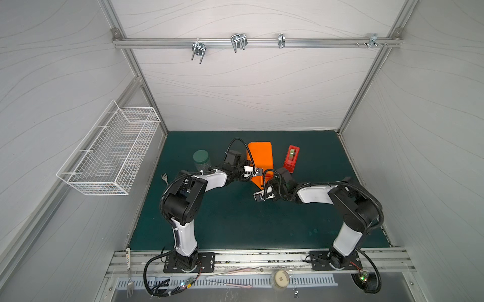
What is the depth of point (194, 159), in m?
0.965
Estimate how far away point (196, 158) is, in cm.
96.8
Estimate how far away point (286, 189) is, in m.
0.755
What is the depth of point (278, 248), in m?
0.796
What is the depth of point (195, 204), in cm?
50.1
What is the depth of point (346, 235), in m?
0.578
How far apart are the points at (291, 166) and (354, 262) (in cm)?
48.5
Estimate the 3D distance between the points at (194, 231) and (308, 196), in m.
0.415
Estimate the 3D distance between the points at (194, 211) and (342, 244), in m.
0.501
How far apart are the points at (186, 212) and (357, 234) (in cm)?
48.2
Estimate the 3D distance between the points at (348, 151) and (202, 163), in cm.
93.2
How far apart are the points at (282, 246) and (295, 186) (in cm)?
26.9
